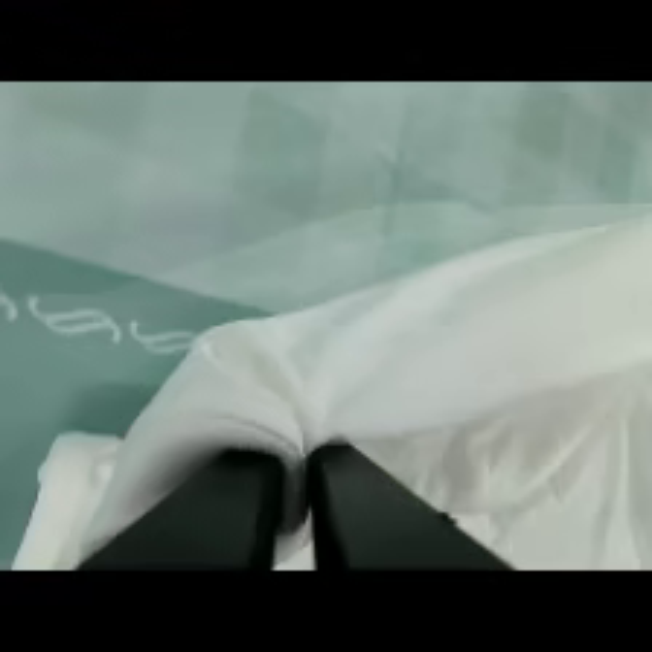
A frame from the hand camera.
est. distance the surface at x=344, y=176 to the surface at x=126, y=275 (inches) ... 4
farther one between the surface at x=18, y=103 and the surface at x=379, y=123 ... surface at x=379, y=123
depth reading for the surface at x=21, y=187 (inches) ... 9
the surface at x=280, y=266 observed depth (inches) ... 11
